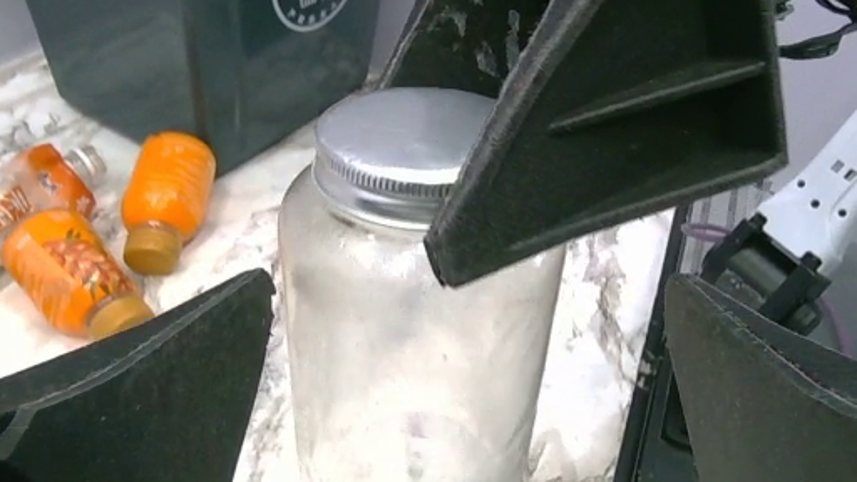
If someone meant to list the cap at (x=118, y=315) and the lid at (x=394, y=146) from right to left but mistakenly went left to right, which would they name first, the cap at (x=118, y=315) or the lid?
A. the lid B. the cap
B
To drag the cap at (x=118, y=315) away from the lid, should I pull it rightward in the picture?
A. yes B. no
B
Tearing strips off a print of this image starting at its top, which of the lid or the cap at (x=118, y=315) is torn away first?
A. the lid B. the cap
A
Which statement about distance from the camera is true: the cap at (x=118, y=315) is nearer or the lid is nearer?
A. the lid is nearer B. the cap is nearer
A
